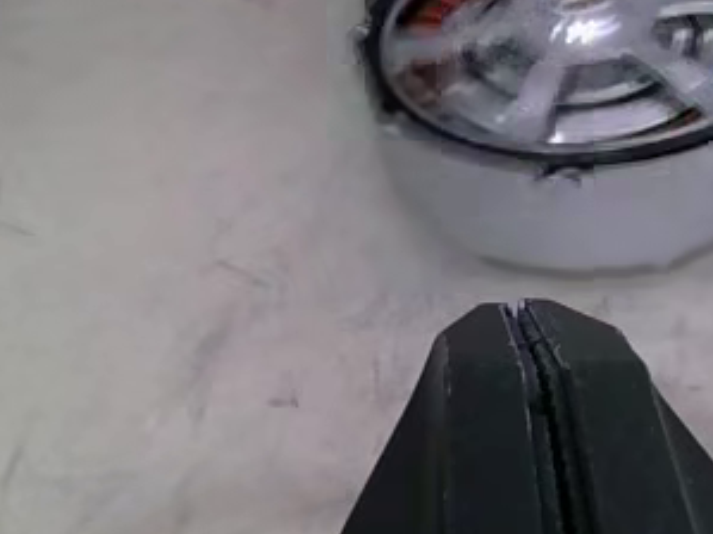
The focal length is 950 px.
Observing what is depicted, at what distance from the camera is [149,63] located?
0.24 m

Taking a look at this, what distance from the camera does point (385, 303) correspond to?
0.583 feet

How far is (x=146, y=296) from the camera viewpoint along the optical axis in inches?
7.59

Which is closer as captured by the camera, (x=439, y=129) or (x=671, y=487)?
(x=671, y=487)

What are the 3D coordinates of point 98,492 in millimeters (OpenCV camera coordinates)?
(-44, 39, 165)

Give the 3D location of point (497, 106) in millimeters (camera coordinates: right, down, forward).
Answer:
(27, -30, 176)

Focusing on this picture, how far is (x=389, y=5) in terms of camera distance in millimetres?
194

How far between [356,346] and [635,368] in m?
0.10

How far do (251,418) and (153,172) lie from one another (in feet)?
0.24

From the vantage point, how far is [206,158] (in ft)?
0.71

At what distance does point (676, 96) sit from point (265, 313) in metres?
0.09

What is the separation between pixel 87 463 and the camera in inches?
6.66

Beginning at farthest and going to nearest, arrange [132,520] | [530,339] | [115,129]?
1. [115,129]
2. [132,520]
3. [530,339]

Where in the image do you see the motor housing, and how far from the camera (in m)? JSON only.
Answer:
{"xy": [597, 206], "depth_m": 0.164}

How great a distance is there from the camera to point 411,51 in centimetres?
18.5

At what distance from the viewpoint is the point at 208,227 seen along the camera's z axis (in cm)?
20.2

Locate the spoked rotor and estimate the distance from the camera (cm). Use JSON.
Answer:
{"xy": [597, 41], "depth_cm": 18.0}

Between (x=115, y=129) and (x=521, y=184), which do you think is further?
(x=115, y=129)

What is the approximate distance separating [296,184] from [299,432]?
6.2 cm
